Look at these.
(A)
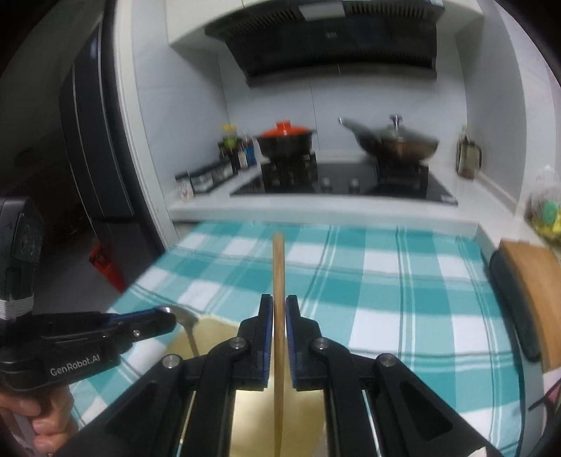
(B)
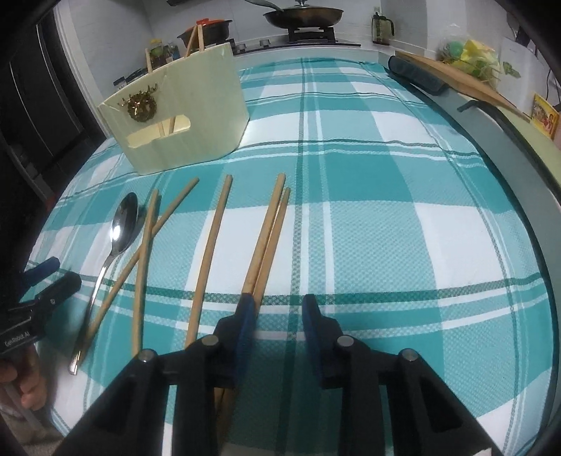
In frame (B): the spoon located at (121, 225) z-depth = 6.7 inches.
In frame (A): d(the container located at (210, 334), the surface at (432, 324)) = 12.9 inches.
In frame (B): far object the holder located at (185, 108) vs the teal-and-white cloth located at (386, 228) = The holder.
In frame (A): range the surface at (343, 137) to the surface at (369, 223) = 24.4 inches.
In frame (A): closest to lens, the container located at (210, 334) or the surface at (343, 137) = The container located at (210, 334).
